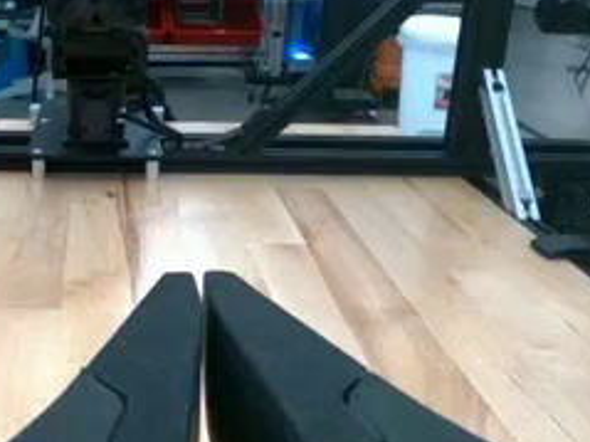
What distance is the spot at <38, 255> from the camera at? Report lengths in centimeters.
56.3
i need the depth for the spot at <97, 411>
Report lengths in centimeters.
6.6
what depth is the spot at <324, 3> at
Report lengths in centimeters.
410.5
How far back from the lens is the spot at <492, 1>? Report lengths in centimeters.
77.2
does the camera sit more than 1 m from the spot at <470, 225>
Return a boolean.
false
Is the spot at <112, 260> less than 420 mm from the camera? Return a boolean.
false
